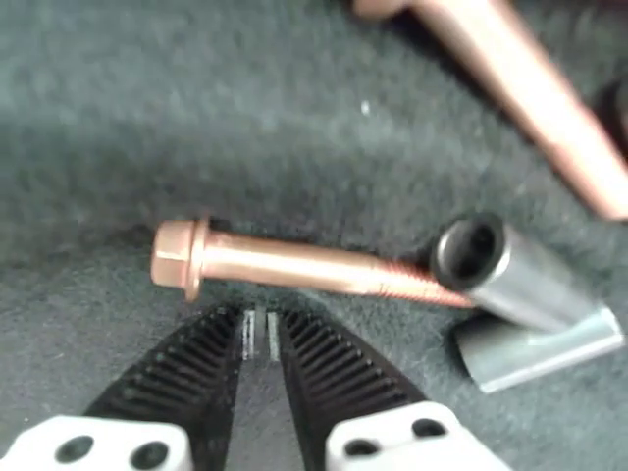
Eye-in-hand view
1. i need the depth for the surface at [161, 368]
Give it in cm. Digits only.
9.4
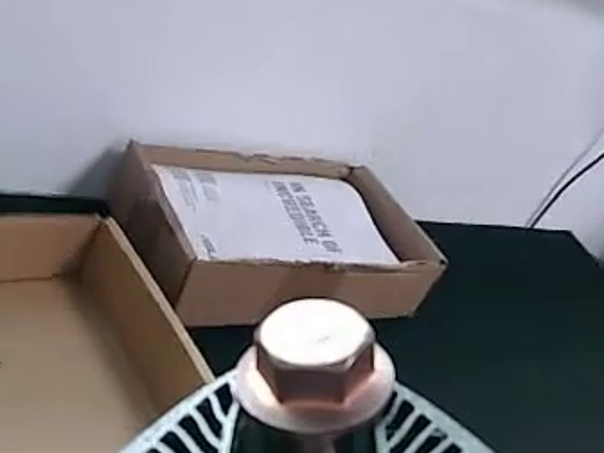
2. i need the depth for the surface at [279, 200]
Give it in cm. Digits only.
55.0
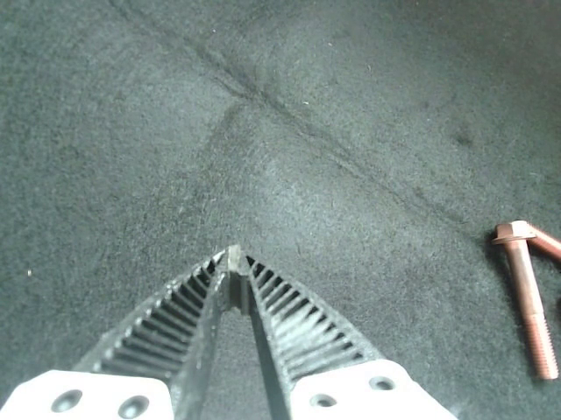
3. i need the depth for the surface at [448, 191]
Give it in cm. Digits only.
20.5
